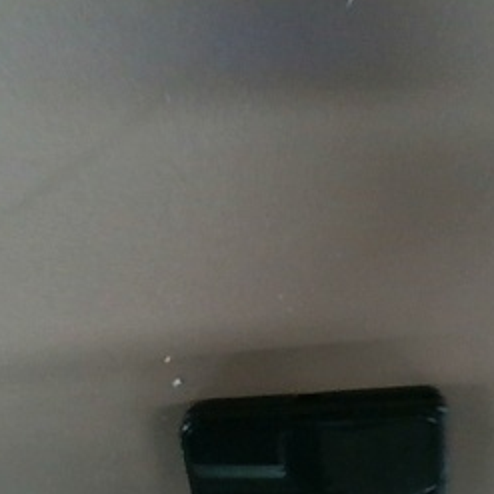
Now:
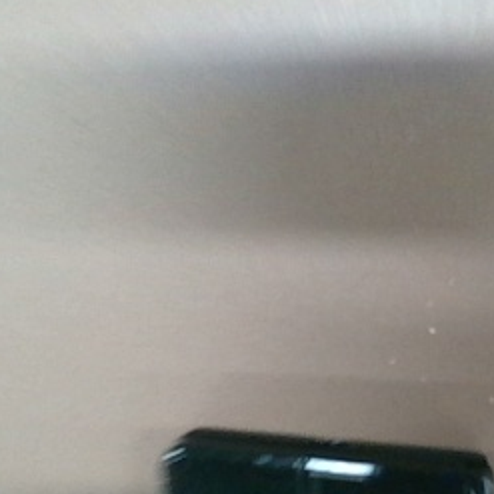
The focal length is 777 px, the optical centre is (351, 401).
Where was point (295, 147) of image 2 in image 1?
out of view
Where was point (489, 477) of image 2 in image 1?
moved
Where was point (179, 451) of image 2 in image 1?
moved
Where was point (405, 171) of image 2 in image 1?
out of view
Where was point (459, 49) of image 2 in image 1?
out of view
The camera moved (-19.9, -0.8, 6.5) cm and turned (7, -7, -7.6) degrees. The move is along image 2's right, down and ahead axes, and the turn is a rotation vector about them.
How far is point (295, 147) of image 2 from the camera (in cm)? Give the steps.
In image 1: out of view, so can't triangulate
Depth by eye ≈ 14.1 cm
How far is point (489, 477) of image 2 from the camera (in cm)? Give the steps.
In image 1: it moved, so can't triangulate
Depth by eye ≈ 15.4 cm
